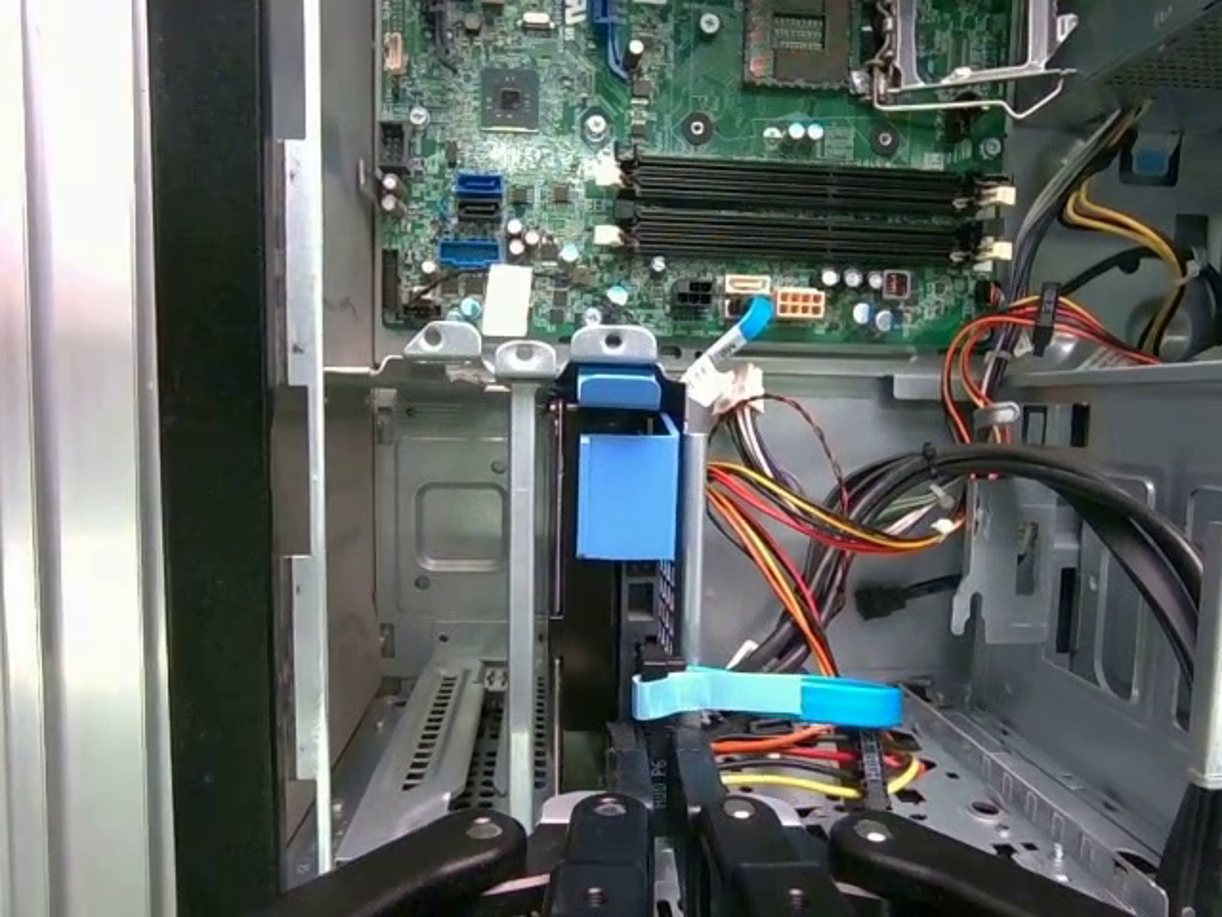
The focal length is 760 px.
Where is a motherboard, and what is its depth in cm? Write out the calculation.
Position in the image: (676, 157)
Edge pixels: (376, 169), (999, 174)
Span in the image = √((999 - 376)² + (174 - 169)²) = 623 px
Real span ≈ 24.0 cm
Distance from the camera = focal length × real span / span in the image = 760 × 24.0 / 623 = 29.3 cm
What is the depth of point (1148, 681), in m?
0.225
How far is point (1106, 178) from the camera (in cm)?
31.4
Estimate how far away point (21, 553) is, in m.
0.299
